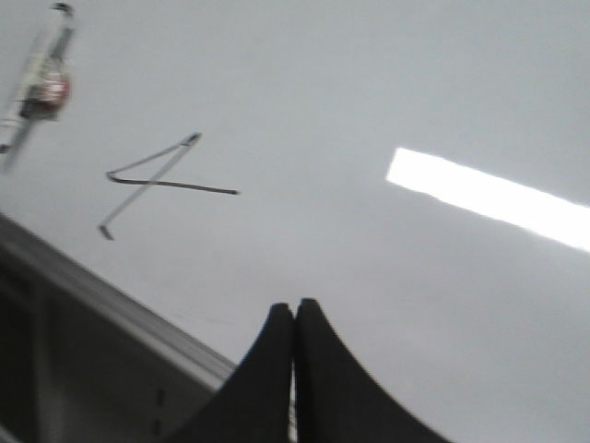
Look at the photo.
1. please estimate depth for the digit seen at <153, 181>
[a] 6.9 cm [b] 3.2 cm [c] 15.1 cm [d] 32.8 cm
d
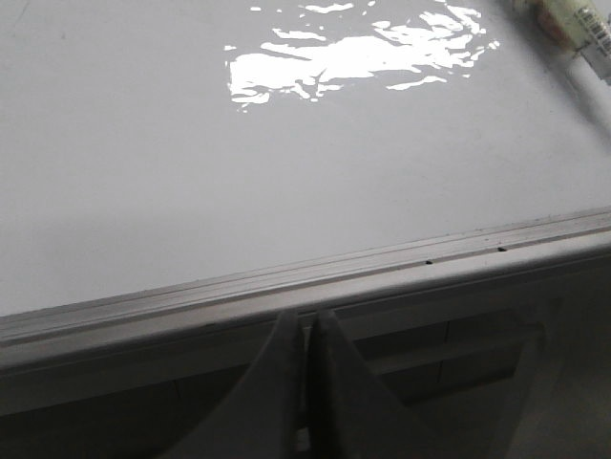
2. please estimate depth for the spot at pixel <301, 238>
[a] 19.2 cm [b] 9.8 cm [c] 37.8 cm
a
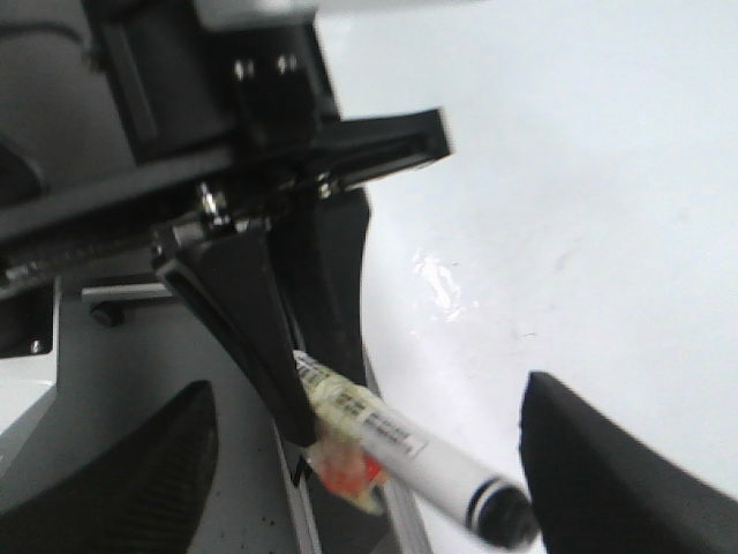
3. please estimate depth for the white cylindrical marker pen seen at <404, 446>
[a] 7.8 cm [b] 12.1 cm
b
